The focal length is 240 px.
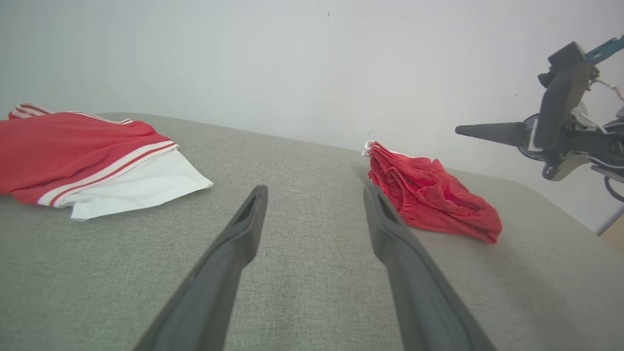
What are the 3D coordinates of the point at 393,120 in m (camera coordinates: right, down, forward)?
(0.225, -0.185, 0.664)

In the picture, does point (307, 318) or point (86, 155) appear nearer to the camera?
point (307, 318)

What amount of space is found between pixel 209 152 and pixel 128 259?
0.195 m

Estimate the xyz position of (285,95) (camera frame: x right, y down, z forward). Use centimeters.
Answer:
(-7.3, -23.2, 60.4)

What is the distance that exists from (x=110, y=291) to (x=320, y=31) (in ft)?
1.960

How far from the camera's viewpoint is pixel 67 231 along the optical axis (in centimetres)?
20.2

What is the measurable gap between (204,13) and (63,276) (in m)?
0.557

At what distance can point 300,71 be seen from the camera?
1.899 feet

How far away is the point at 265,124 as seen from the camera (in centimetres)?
63.7

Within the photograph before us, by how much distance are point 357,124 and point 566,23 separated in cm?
60.6

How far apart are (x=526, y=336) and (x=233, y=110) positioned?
67.2 centimetres

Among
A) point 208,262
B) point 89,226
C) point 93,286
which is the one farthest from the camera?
point 89,226

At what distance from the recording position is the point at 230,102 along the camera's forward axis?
1.968 ft

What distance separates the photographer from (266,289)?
204 mm

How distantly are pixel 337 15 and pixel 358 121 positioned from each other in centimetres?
25.7

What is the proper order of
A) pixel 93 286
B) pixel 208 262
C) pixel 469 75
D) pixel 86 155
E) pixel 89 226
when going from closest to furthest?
pixel 208 262
pixel 93 286
pixel 89 226
pixel 86 155
pixel 469 75

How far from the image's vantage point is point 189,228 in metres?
0.233

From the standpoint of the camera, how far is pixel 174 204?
0.252 m

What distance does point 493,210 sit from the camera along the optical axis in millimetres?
290

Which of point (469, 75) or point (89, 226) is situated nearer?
point (89, 226)

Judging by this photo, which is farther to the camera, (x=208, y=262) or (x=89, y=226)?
(x=89, y=226)

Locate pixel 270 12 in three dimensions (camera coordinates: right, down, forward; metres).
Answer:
(-0.096, -0.384, 0.512)

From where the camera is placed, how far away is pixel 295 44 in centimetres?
54.8
